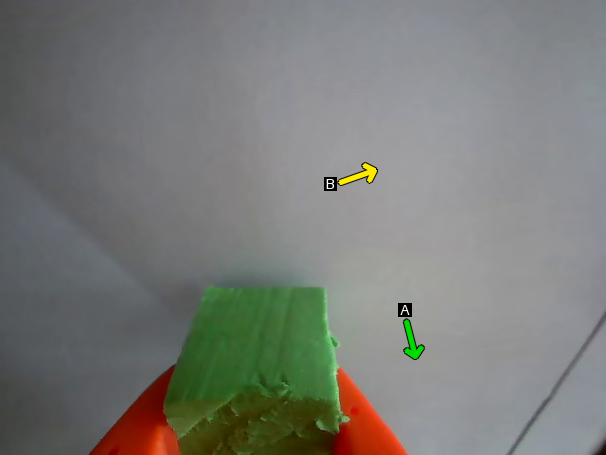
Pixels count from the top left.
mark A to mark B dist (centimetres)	7
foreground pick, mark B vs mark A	mark B
